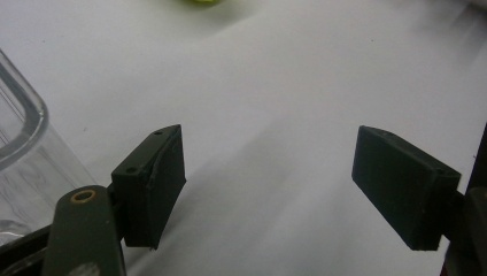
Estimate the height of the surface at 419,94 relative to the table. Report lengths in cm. 0.0 centimetres
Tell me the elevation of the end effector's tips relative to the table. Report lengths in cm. 3.0 centimetres
